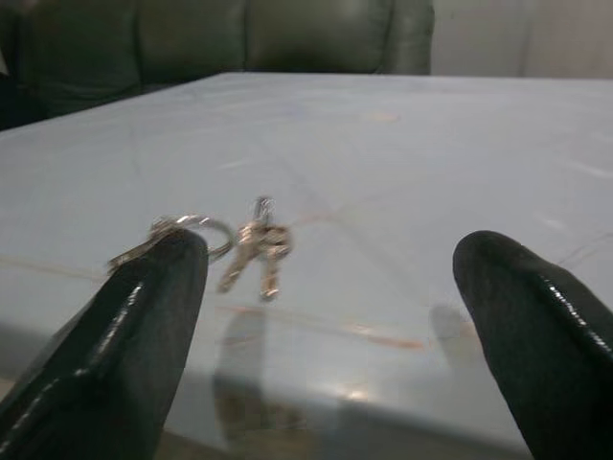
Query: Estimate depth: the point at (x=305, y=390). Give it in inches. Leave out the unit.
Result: 4.9
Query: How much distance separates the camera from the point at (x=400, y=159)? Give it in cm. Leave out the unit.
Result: 31.5
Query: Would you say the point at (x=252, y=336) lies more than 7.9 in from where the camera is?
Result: no
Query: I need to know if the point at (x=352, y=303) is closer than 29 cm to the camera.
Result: yes
